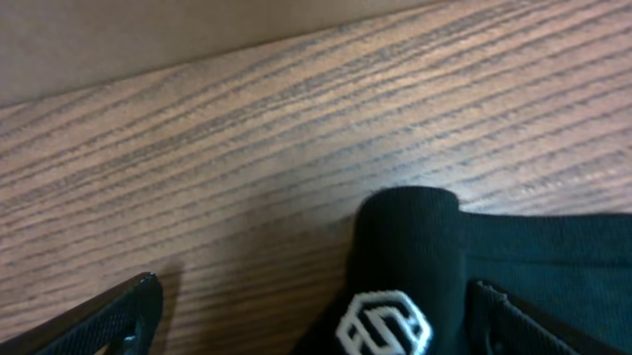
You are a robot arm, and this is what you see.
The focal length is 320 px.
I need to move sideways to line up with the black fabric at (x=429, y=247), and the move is 0.03 m right.
